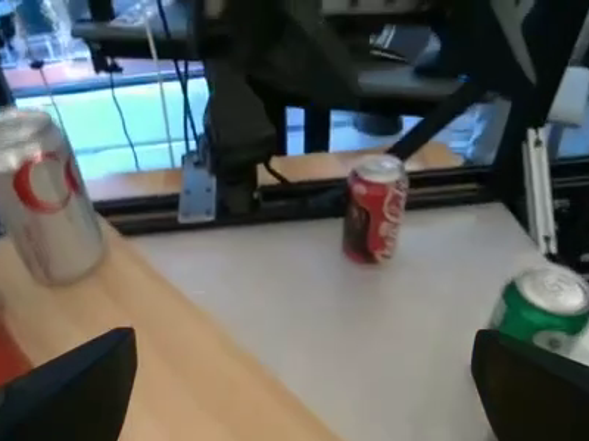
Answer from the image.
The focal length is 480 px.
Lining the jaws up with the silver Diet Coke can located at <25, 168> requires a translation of 6in to the left and 0in up.
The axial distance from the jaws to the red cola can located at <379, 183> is 16in.
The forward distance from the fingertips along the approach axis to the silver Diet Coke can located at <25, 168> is 8in.
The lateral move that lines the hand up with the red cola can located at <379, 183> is 5in to the right.
